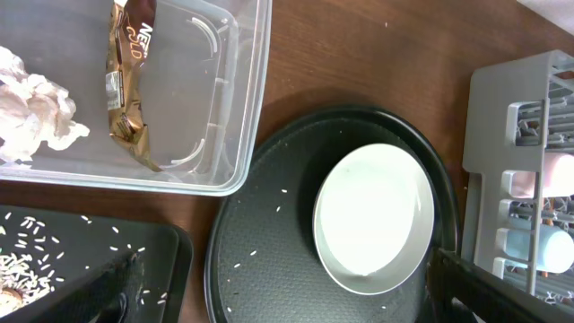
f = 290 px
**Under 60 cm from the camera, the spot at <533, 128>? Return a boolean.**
True

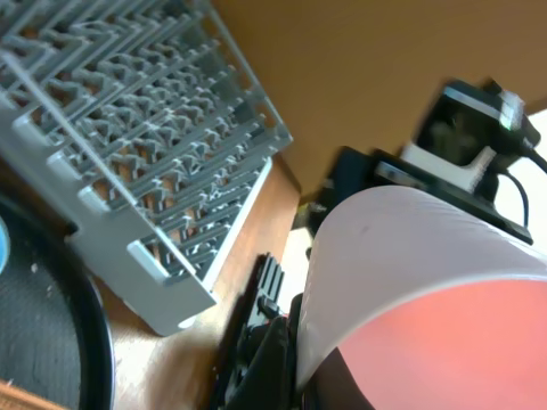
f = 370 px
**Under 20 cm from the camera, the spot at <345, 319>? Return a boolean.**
True

